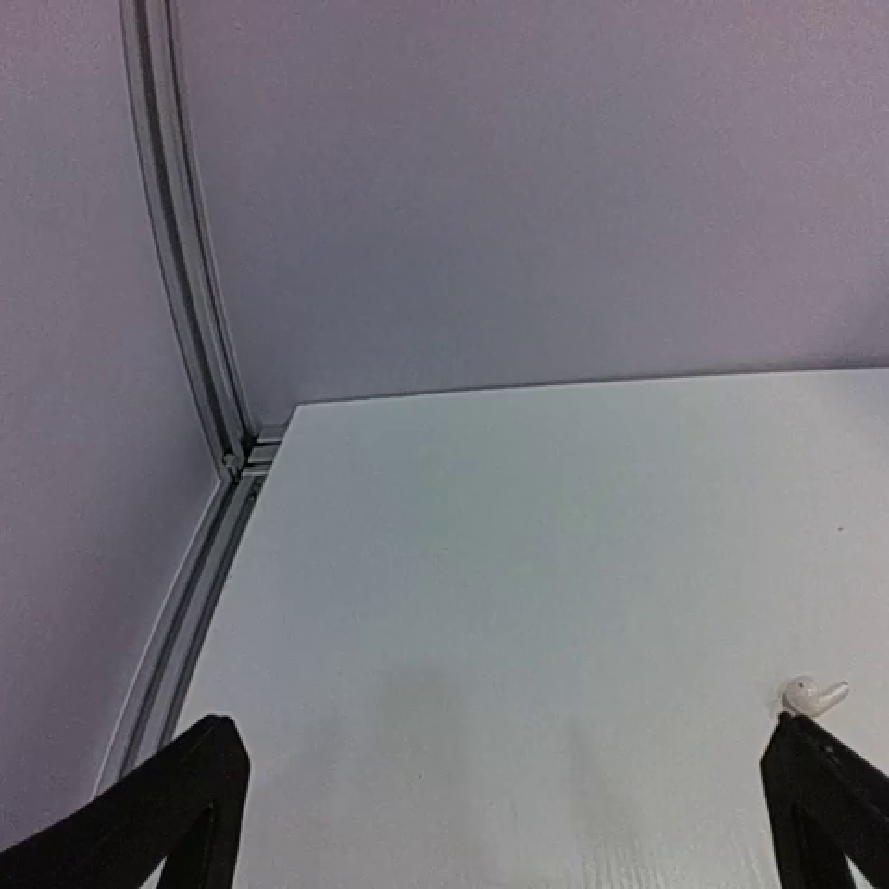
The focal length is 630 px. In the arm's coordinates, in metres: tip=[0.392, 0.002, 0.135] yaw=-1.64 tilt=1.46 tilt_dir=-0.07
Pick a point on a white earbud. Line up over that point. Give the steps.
White earbud: pixel (806, 699)
Spot straight below the gripper: below the image
Gap right in the image ≈ 0.128 m
Gap up in the image ≈ 0.093 m
Image right, in the arm's axes = (cos(yaw), sin(yaw)) = (cos(-1.64), sin(-1.64)) = (-0.069, -0.998)
Image up, in the arm's axes = (-sin(yaw), cos(yaw)) = (0.998, -0.069)
Move = gap right · image right + gap up · image up = 0.128 · (-0.069, -0.998) + 0.093 · (0.998, -0.069) = (0.084, -0.134) m
Target = tip + move = (0.392, 0.002) + (0.084, -0.134) = (0.476, -0.132) m
Distance to move = √(0.084² + (-0.134)²) = 0.158 m
Lined up already (within 0.02 m)? 0.158 ≥ 0.02, so no
